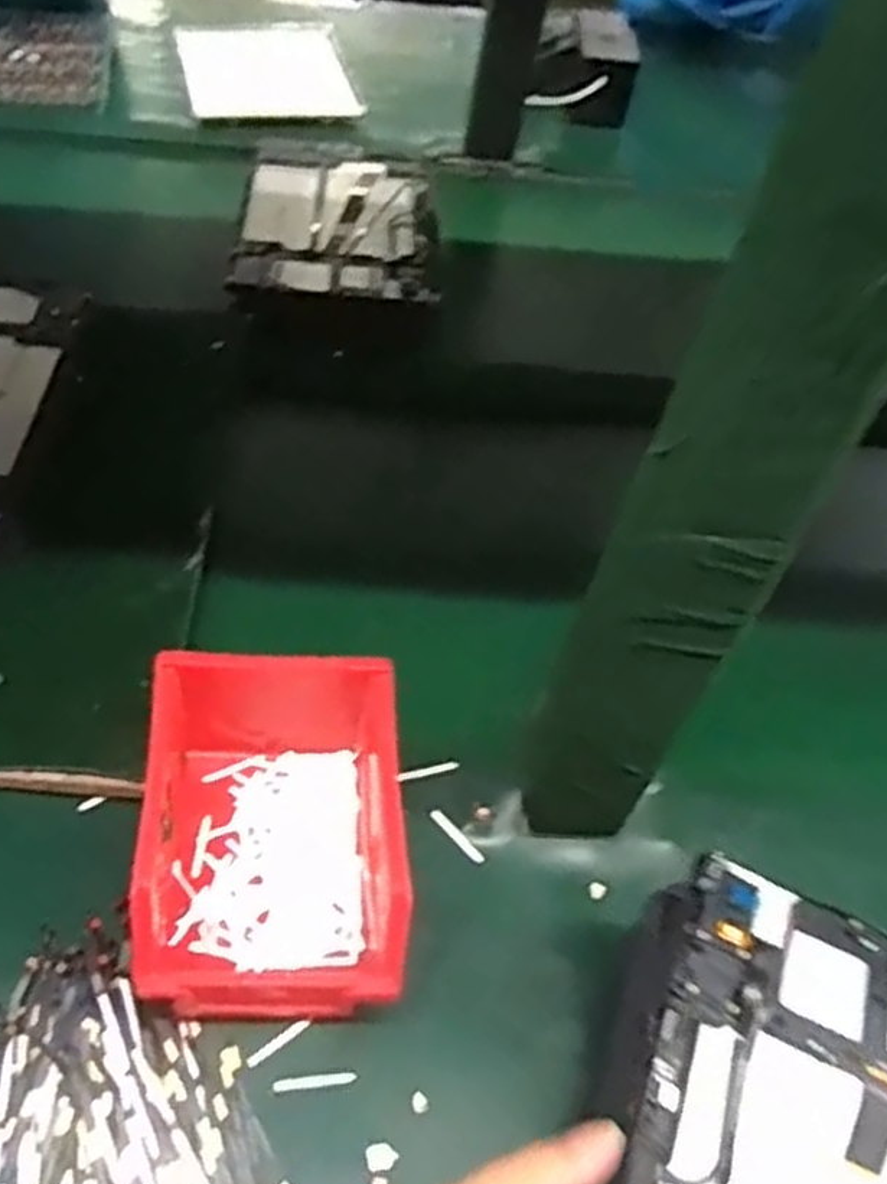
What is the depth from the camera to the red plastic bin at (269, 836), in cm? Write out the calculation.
Opposite edges: (269, 655), (269, 1019)
True size across the view ≈ 16.1 cm
Apparent size = 1019 - 655 = 364 px
Focal length ≈ 1020 px
Depth = focal length · true size / apparent size = 1020 · 16.1 / 364 = 45.1 cm
